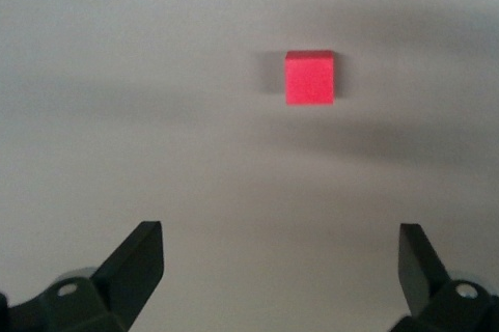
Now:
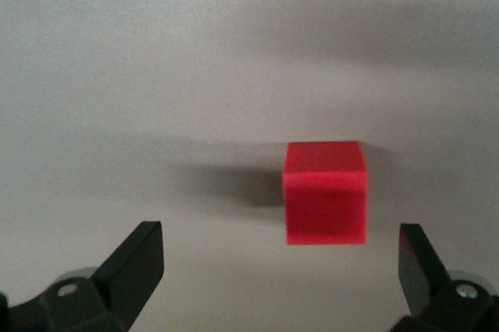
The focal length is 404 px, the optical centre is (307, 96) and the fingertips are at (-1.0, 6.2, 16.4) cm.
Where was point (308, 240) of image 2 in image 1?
[299, 101]
